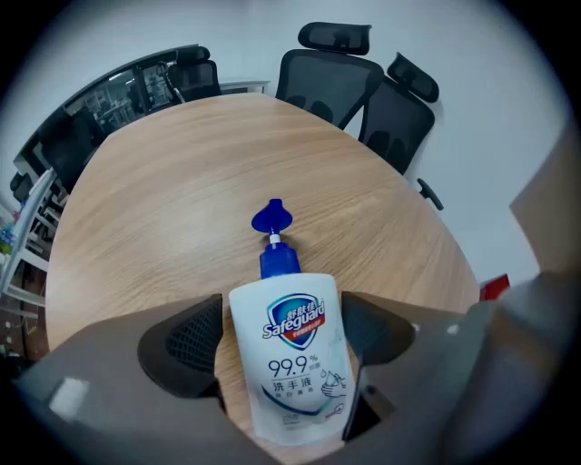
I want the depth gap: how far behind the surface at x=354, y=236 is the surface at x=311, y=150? About 6.6 cm
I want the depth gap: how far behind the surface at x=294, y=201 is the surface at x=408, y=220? About 2.9 cm
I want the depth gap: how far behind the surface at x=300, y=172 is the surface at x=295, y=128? About 7.0 cm
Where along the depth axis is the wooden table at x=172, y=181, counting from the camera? About 10.9 cm
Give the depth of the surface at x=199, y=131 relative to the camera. About 16.4 cm
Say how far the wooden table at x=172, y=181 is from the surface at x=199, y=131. About 12.3 cm
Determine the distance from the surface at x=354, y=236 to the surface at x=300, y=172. About 9.2 cm
